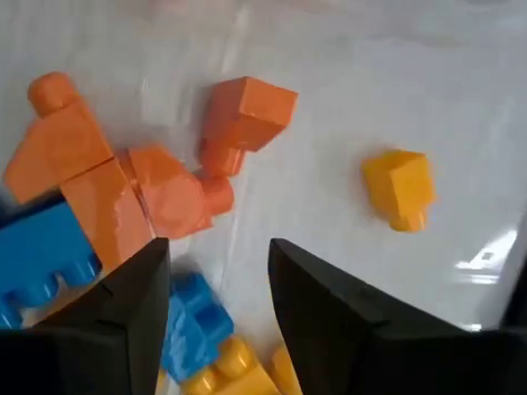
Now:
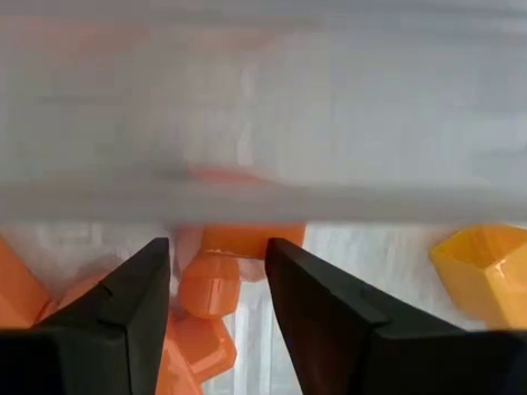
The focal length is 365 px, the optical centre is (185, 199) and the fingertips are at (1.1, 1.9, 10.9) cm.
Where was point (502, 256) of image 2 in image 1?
[402, 165]
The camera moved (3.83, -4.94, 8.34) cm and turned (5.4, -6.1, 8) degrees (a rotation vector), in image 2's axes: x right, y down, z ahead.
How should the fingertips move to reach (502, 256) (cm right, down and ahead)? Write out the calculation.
Same point in image 1: (402, 165)
Lens distortion: small
With the camera's turn undone = (402, 165) rotated by (-5.4, 6.1, -8) degrees = (451, 164)
Shift in y = 164 - 256 = -92 px
Pixels from centre = 164 - 199 = -35 px
Depth = (focal length * move down - pixels from centre * move ahead) / shift = (365 * (-4.94) - (-35) * 8.34) / (-92) = (-1803.1 - (-291.9)) / (-92) = -1511.2 / (-92) = 16.4 cm
Right of the camera ~ 14.5 cm
Down from the camera ~ 2.6 cm
Offset = (right, down, depth) - fingertips = (14.5, 2.6, 16.4) - (1.1, 1.9, 10.9) = (13.4, 0.7, 5.5) cm
If I closed now, would that point be between the fingertips? no
